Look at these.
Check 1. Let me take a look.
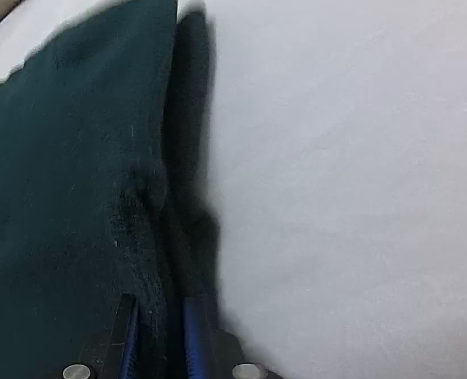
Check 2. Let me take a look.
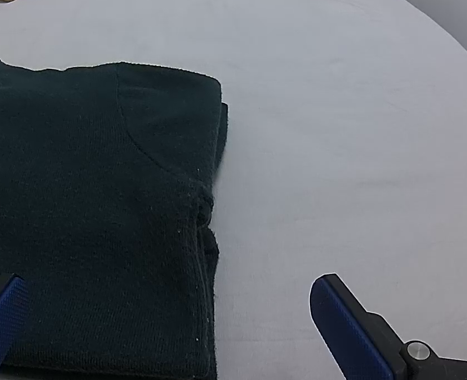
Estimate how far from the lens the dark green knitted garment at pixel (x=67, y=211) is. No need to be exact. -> Its depth is about 17cm.
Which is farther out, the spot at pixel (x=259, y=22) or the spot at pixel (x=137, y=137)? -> the spot at pixel (x=259, y=22)
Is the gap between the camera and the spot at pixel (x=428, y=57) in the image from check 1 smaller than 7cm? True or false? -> False.
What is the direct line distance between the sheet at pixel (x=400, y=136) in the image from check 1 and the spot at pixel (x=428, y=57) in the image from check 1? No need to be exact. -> Approximately 5cm.
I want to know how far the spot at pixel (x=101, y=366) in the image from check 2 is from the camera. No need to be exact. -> It's about 13cm away.
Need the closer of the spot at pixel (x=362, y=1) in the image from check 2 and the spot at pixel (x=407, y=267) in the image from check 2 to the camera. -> Going with the spot at pixel (x=407, y=267) in the image from check 2.
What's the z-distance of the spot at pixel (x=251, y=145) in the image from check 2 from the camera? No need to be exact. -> It's 27cm away.
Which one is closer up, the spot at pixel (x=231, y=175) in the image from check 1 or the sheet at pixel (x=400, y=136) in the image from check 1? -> The sheet at pixel (x=400, y=136) in the image from check 1 is nearer.
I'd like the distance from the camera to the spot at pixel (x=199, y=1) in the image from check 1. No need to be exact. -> I'd estimate 24cm.
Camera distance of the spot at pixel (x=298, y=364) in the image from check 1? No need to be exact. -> Depth: 11cm.
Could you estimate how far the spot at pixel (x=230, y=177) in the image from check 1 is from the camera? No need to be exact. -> The camera is 16cm from the spot at pixel (x=230, y=177) in the image from check 1.
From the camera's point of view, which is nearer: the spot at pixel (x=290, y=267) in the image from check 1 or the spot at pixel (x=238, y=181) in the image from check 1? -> The spot at pixel (x=290, y=267) in the image from check 1 is closest.
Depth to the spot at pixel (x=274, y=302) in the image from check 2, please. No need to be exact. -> 18cm or so.
